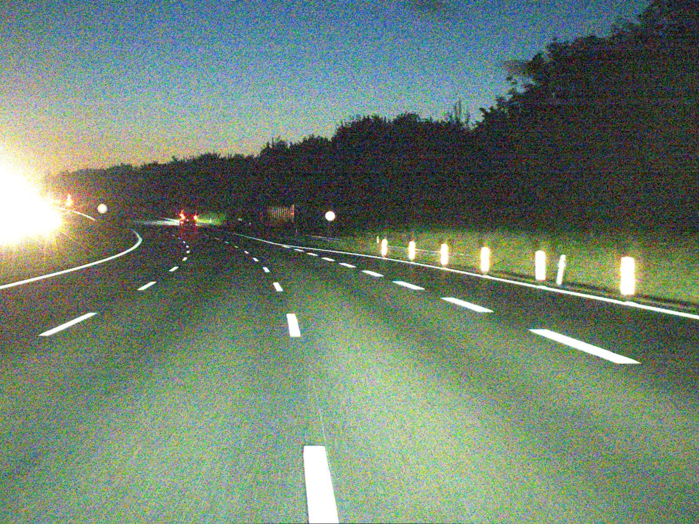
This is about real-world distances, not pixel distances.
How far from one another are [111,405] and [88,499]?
4749 millimetres

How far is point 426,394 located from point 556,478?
5.03m

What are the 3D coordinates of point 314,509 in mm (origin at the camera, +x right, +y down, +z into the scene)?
(-198, 1393, 8466)

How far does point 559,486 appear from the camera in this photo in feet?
29.9

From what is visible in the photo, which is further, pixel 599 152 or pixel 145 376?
pixel 599 152

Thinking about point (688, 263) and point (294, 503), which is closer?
point (294, 503)

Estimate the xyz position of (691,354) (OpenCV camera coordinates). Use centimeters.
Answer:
(439, 118, 1921)

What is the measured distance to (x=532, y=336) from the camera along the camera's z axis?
75.1ft

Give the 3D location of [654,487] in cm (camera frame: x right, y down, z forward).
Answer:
(188, 138, 924)

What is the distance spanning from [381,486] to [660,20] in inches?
2254

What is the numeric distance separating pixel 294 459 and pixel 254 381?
213 inches

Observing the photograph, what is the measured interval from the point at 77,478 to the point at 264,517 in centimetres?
163

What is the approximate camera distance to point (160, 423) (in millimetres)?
12163

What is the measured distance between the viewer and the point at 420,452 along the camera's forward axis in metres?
10.6

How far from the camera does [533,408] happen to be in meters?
13.4

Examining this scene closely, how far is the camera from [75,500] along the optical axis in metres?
8.68

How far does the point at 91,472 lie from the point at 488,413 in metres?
4.54

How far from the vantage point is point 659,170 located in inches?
2040

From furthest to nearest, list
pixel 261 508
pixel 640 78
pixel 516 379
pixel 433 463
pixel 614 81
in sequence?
1. pixel 614 81
2. pixel 640 78
3. pixel 516 379
4. pixel 433 463
5. pixel 261 508

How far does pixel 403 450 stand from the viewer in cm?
1068

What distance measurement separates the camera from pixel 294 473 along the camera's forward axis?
970 cm

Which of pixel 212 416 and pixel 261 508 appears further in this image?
pixel 212 416

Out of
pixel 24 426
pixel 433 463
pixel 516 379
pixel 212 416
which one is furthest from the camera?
pixel 516 379
